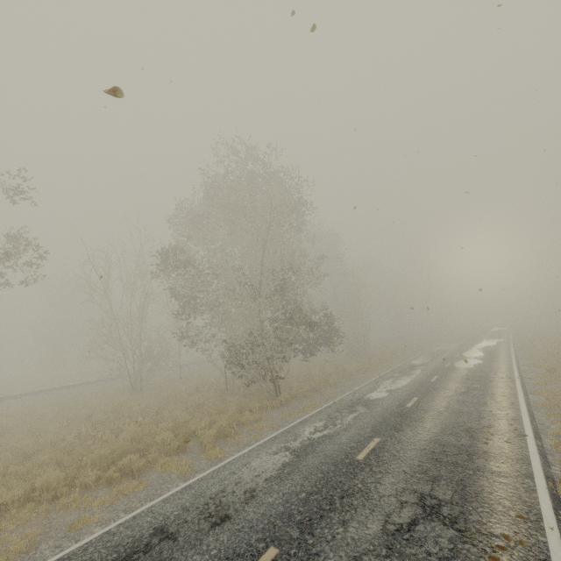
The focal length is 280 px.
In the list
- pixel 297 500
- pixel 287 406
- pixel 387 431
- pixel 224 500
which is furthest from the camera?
pixel 287 406

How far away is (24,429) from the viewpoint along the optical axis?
573 inches

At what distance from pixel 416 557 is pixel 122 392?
2478cm

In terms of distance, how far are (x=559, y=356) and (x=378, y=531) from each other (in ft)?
68.8

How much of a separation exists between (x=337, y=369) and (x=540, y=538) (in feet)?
55.5

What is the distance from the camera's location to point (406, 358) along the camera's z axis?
27.2 meters

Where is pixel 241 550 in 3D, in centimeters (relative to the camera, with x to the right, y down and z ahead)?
(-65, 450, 467)

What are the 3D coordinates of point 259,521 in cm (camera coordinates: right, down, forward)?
(-39, 460, 534)

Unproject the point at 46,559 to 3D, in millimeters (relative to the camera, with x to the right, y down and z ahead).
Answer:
(-4444, 5291, 5316)

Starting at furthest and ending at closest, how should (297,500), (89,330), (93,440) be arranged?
(89,330), (93,440), (297,500)

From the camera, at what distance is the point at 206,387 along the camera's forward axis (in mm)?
20062

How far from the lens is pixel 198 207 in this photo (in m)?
22.0

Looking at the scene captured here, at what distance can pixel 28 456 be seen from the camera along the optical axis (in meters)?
10.9

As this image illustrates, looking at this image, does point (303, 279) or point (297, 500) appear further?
point (303, 279)

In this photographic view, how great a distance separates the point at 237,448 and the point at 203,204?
55.5ft

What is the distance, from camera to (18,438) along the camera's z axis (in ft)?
43.7

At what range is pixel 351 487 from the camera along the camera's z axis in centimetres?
613

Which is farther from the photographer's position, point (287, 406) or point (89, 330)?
point (89, 330)

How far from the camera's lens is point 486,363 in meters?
18.9

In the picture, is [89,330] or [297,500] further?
[89,330]

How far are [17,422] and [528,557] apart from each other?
21658 millimetres
